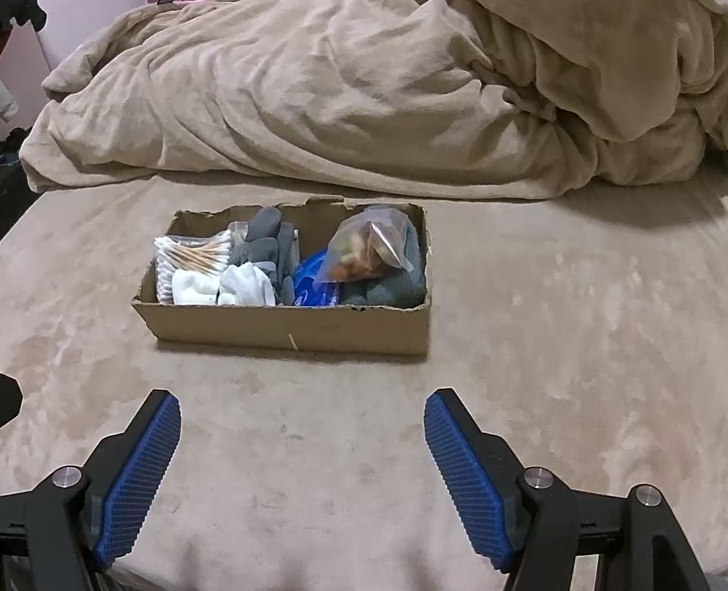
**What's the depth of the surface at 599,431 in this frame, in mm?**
around 287 millimeters

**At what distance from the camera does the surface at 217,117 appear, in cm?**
around 48.8 centimeters

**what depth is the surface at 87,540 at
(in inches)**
around 2.2 inches

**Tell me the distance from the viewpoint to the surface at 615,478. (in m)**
around 0.260 meters

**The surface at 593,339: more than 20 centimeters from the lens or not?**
yes

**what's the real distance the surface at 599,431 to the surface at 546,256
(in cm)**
around 20.0 centimeters

